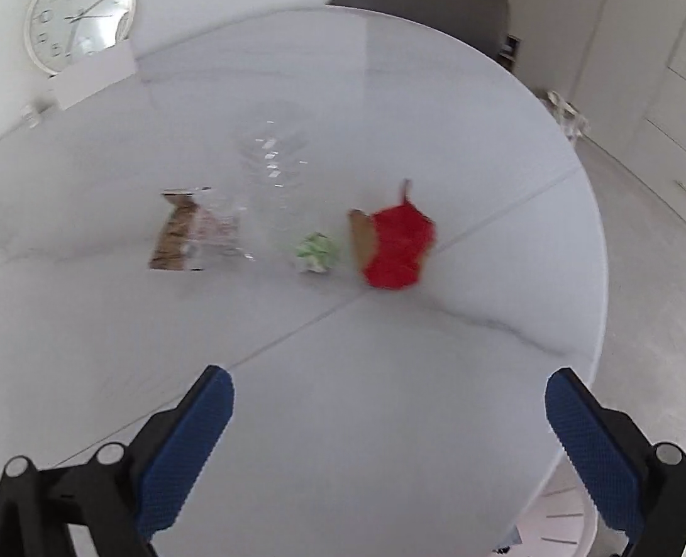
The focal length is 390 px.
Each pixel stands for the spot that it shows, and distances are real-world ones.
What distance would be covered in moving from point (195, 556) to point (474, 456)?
0.238 m

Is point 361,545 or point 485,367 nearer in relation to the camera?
point 361,545

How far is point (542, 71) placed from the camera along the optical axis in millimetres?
1670

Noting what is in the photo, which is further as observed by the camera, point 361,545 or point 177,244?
point 177,244

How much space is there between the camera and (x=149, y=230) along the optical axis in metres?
0.413

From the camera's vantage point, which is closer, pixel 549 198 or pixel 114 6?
pixel 549 198

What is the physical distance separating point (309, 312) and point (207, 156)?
0.277 metres

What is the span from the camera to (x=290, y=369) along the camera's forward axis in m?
0.319

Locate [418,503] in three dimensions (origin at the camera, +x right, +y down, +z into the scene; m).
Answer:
(0.052, 0.171, 0.254)

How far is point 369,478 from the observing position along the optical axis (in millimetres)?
267

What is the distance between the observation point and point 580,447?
7.7cm

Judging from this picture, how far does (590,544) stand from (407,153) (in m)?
0.589

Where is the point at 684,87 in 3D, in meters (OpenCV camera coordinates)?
(1.419, -0.821, 1.007)

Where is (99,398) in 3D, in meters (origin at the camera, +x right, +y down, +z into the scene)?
(-0.234, 0.113, 0.304)

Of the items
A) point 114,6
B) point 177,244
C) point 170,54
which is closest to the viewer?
point 177,244

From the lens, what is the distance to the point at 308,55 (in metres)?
0.640

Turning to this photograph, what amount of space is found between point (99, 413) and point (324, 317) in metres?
0.237

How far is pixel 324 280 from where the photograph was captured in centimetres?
36.6

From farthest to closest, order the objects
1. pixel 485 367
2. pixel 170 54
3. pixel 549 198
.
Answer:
1. pixel 170 54
2. pixel 549 198
3. pixel 485 367

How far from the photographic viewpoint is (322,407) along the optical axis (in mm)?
300

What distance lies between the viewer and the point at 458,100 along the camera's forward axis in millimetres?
538

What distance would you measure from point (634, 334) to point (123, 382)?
145.3 centimetres

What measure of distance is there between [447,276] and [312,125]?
11.35 inches
